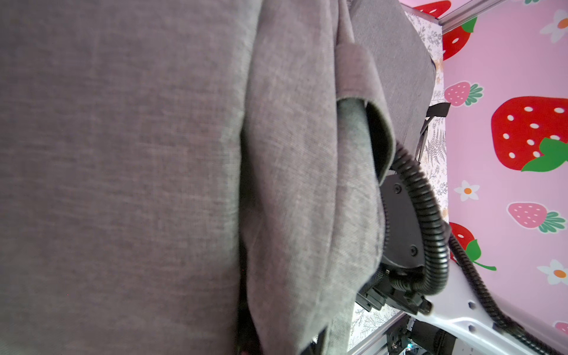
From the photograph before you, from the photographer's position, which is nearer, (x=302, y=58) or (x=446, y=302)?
(x=302, y=58)

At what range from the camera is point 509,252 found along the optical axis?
55.9 cm

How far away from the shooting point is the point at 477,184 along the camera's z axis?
0.596 m

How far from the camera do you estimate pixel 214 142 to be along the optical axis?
5.7 centimetres

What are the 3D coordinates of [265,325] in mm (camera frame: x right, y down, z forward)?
(-5, 45, 65)

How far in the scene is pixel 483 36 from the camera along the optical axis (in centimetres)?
53.6

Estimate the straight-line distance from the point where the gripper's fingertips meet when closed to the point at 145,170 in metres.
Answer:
0.076

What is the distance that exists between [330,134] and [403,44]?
1.896 feet

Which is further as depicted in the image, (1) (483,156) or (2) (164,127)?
(1) (483,156)

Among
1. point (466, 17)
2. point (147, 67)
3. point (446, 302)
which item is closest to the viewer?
point (147, 67)

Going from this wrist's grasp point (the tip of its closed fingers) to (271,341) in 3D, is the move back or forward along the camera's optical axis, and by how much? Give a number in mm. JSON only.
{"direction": "back", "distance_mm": 32}

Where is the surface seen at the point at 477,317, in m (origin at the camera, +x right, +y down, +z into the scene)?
(0.179, 0.115, 0.178)

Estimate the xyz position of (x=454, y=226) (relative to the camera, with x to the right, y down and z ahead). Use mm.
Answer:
(583, 142, 657)

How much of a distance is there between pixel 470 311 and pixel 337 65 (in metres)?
0.238

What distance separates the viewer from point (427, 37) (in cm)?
53.6

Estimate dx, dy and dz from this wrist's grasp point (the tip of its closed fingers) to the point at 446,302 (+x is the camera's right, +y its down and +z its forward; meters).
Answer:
(0.150, 0.052, 0.082)

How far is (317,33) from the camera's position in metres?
0.066

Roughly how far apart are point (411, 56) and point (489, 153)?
357 mm

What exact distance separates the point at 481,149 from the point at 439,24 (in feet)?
1.191

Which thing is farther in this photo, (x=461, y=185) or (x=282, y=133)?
(x=461, y=185)

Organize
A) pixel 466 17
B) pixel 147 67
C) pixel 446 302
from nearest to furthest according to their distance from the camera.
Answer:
pixel 147 67 → pixel 446 302 → pixel 466 17

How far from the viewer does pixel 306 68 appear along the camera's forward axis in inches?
2.50

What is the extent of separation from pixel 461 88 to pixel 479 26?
0.143 meters

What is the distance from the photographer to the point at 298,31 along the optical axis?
64 millimetres

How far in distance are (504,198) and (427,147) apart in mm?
259

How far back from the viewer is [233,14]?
0.054 meters

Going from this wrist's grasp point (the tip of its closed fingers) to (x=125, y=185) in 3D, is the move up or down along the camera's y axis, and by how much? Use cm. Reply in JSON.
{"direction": "up", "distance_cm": 4.9}
